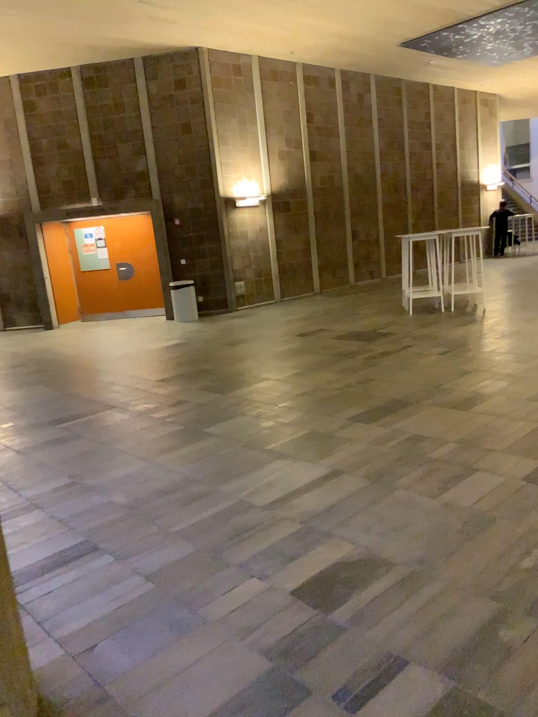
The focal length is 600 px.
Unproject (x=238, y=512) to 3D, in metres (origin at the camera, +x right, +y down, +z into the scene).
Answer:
(-0.16, 0.85, 3.13)

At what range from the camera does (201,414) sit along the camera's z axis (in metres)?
4.91

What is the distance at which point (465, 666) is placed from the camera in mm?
1905

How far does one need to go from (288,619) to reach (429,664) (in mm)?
530

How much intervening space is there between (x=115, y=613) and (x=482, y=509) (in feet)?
5.73

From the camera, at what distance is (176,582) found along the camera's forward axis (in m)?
2.53

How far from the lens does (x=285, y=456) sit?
3861 millimetres

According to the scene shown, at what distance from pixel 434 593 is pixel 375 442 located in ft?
5.50

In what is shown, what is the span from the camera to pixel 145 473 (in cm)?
379

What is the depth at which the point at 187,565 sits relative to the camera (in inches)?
104

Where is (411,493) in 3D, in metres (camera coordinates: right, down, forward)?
(0.76, 0.75, 3.15)

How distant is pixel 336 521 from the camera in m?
2.93

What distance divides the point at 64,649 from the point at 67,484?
1.65 m

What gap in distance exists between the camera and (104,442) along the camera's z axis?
4434 mm

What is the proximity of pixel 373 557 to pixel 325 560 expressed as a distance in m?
0.21

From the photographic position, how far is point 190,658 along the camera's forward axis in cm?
206

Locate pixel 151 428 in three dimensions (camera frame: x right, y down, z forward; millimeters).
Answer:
(-913, 611, 4668)

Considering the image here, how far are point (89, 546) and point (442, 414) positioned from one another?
2.60 metres
